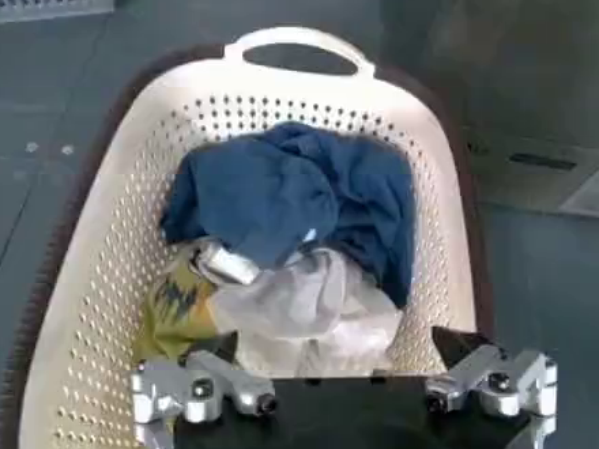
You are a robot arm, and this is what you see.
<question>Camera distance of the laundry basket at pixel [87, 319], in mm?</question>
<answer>344 mm</answer>
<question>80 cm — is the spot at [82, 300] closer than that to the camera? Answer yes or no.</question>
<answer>yes</answer>
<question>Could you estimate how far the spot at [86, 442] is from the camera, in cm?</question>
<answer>32.3 cm</answer>
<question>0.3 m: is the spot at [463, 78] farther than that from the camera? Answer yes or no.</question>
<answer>yes</answer>
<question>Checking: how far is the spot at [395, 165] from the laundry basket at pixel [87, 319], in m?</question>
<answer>0.302 m</answer>
